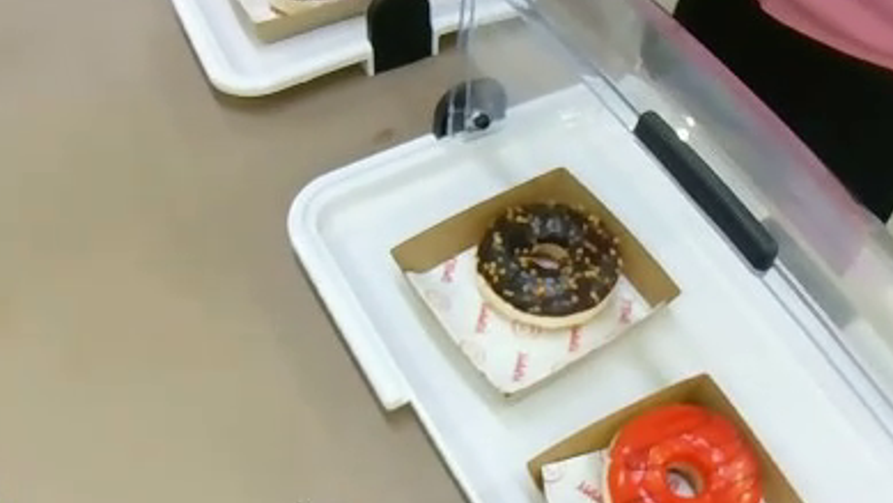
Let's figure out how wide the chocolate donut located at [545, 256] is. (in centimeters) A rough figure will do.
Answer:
Around 9 centimeters.
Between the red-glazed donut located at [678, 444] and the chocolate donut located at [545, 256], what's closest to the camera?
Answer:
The red-glazed donut.
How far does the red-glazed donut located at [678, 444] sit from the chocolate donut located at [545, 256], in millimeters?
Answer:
Around 155 millimeters.
